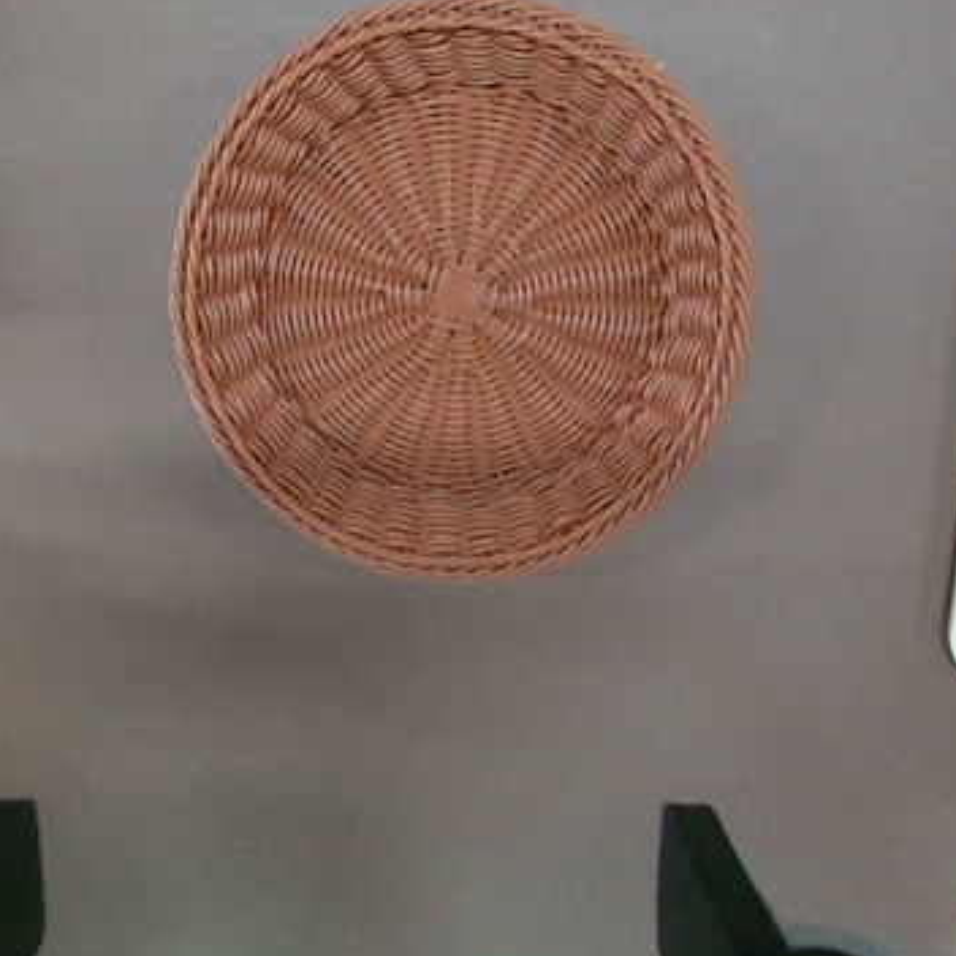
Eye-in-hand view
tool-frame planar TCP move to the basket @ (463, 270) (centimetres; positive means right and up): [2.9, 9.7]
fingertips to the basket @ (463, 270) along approach axis (centimetres): 42.7
